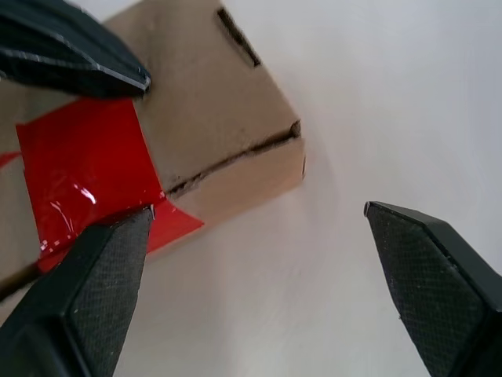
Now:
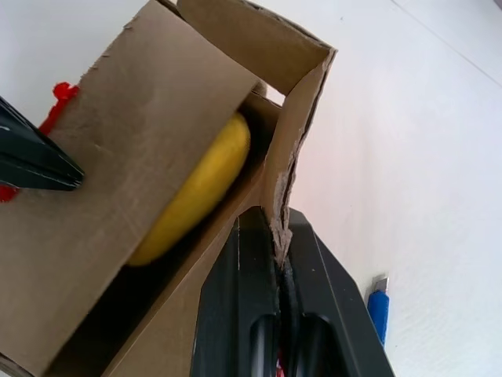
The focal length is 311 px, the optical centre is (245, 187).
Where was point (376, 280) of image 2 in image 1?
out of view
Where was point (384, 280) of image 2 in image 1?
out of view
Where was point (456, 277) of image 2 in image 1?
out of view
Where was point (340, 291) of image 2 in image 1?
on the gripper
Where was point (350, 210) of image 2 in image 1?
out of view
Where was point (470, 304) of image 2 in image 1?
out of view
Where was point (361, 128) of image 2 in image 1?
out of view
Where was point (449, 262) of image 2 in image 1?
out of view
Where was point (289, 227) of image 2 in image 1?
on the gripper
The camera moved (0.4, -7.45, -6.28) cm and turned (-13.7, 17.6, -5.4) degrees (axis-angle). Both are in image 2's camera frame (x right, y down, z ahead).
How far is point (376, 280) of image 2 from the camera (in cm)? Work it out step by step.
Same point in image 1: out of view, so can't triangulate
Depth by eye ≈ 20.6 cm
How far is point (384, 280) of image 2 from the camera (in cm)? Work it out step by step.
Same point in image 1: out of view, so can't triangulate
Depth by eye ≈ 20.7 cm
